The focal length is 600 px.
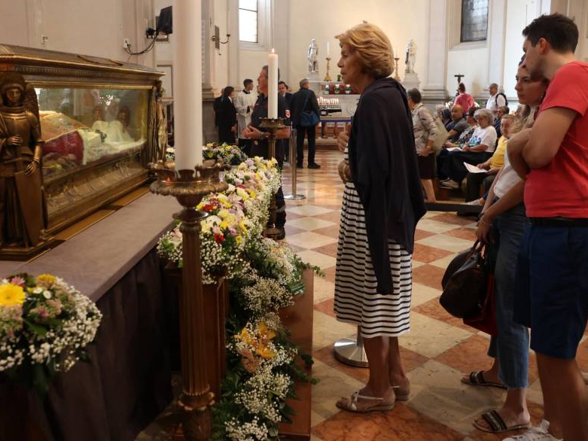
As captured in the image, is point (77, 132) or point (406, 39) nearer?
point (77, 132)

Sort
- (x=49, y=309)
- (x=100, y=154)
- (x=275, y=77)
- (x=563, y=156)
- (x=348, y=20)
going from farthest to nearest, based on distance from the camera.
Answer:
(x=348, y=20)
(x=275, y=77)
(x=100, y=154)
(x=563, y=156)
(x=49, y=309)

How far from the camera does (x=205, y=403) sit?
2.00 m

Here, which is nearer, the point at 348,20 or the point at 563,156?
the point at 563,156

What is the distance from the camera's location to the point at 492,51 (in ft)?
58.5

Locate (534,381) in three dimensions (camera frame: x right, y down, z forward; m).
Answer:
(1.38, 0.92, 3.47)

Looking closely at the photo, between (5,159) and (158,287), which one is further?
(158,287)

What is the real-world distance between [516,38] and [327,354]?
52.1 feet

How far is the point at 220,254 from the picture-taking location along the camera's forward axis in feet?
8.14

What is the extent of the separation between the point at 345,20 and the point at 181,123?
67.7 feet

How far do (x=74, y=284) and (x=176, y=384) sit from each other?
128 centimetres

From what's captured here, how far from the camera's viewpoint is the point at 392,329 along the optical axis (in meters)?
2.94

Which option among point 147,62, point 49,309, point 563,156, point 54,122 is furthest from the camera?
point 147,62

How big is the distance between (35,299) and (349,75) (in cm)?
180

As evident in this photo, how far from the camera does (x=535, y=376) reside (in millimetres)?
3537

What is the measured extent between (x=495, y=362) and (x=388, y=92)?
67.6 inches

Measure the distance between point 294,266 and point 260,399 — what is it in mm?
1837

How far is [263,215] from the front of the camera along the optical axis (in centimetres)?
375

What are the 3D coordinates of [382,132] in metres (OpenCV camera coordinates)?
(0.39, -0.39, 2.69)

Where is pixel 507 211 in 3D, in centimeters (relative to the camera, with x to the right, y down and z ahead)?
(100, -4, 284)

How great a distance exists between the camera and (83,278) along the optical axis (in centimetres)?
222

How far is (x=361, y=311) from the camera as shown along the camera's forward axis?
9.92ft

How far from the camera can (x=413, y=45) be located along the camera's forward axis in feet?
66.2
